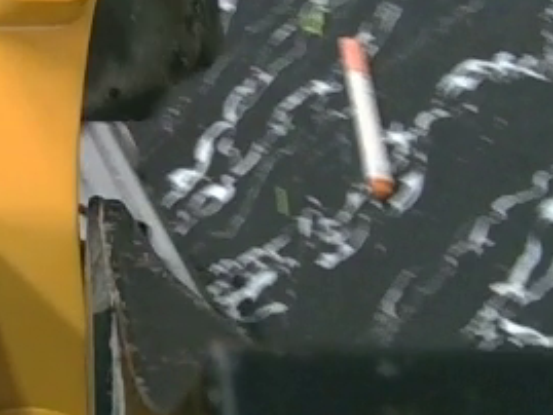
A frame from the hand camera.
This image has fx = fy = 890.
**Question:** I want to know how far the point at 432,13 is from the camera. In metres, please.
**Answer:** 0.581 metres

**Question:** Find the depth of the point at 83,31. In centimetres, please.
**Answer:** 12.8 centimetres

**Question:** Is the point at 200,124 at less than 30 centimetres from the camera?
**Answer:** No

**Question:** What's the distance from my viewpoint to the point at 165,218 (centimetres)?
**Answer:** 66.0 centimetres

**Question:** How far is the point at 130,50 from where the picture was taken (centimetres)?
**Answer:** 17.4 centimetres

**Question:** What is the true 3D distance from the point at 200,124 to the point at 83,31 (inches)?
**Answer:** 22.0 inches

